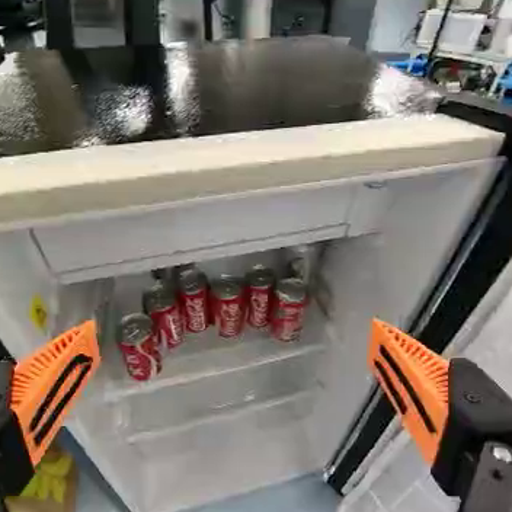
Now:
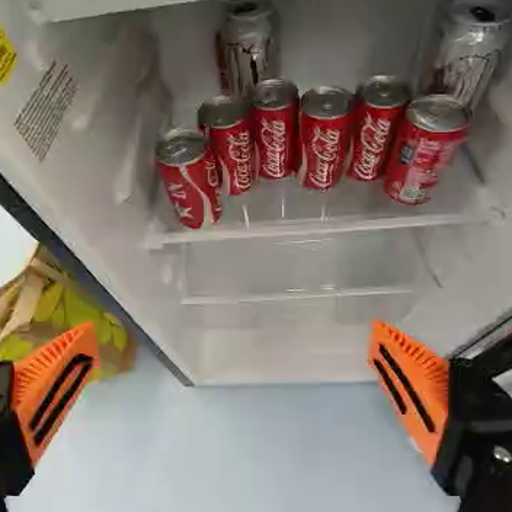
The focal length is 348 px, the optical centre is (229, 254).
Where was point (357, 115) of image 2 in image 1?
[246, 293]
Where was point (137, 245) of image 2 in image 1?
[99, 401]
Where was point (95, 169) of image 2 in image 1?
hidden
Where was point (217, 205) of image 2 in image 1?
[159, 361]
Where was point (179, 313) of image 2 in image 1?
[126, 451]
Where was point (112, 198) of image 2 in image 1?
hidden
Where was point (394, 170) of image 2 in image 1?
[276, 321]
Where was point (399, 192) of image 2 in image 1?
[281, 335]
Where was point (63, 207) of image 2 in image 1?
hidden
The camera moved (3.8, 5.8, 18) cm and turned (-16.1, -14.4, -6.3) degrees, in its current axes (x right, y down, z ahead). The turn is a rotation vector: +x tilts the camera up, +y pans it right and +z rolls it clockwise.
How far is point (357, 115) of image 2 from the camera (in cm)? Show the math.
Match in image 1: (246, 293)
Lens distortion: small
Without the rotation = (246, 293) rotated by (16.1, 14.4, 6.3) degrees = (338, 200)
Disparity in y = 200 − 115 = 85 px
Pixels from centre = 200 − 254 = -54 px
Depth = (focal length × move down − pixels from centre × move ahead) ÷ disparity = (348 × 5.8 − (-54) × 18) ÷ 85 = (2018.4 − (-972)) ÷ 85 = 2990.4 ÷ 85 = 35.2 cm
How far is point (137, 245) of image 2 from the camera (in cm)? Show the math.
Match in image 1: (99, 401)
Lens distortion: small
Without the rotation = (99, 401) rotated by (16.1, 14.4, 6.3) degrees = (189, 282)
Disparity in x = 189 − 137 = 52 px
Pixels from centre = 189 − 229 = -40 px
Depth = (focal length × move right − pixels from centre × move ahead) ÷ disparity = (348 × 3.8 − (-40) × 18) ÷ 52 = (1322.4 − (-720)) ÷ 52 = 2042.4 ÷ 52 = 39.3 cm
